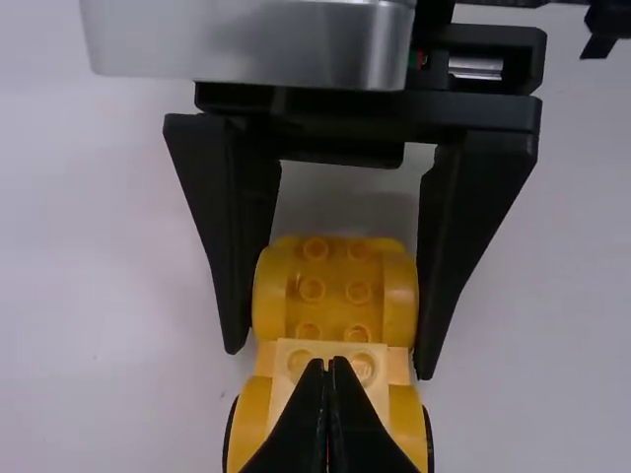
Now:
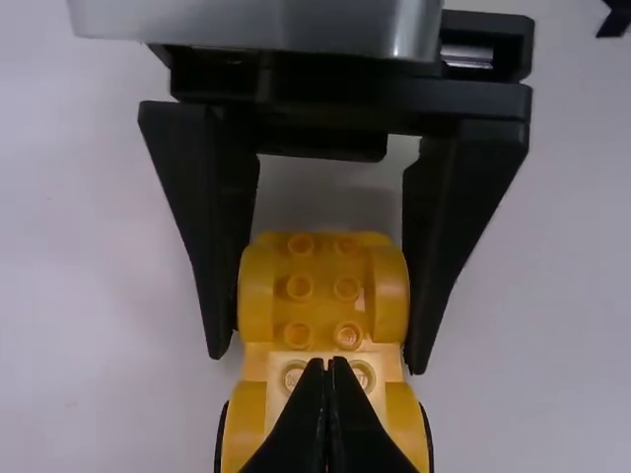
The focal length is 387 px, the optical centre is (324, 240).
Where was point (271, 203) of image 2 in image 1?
[295, 206]
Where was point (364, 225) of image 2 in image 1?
[381, 228]
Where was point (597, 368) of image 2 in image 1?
[618, 381]
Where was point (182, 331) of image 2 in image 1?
[207, 319]
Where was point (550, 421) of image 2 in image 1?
[561, 431]
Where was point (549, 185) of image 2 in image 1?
[577, 193]
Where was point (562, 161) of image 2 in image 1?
[593, 168]
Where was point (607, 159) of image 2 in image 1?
out of view
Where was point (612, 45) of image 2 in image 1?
out of view
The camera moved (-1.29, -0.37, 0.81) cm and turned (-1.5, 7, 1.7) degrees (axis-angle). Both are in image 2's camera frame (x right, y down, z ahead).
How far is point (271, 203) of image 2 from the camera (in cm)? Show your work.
Match in image 1: (295, 206)
Lens distortion: small
Without the rotation = (295, 206) rotated by (1.5, -7, -1.7) degrees = (245, 197)
Parallax in x = 245 - 271 = -26 px
Pixels from centre = 245 - 324 = -79 px
Depth = (focal length · move right - pixels from centre · move ahead) / parallax = (387 · (-1.29) - (-79) · 0.81) / (-26) = (-499.23 - (-63.99)) / (-26) = -435.24 / (-26) = 16.7 cm
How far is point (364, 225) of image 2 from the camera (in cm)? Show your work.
Match in image 1: (381, 228)
Lens distortion: small
Without the rotation = (381, 228) rotated by (1.5, -7, -1.7) degrees = (333, 217)
Parallax in x = 333 - 364 = -31 px
Pixels from centre = 333 - 324 = 9 px
Depth = (focal length · move right - pixels from centre · move ahead) / parallax = (387 · (-1.29) - 9 · 0.81) / (-31) = (-499.23 - 7.29) / (-31) = -506.52 / (-31) = 16.3 cm
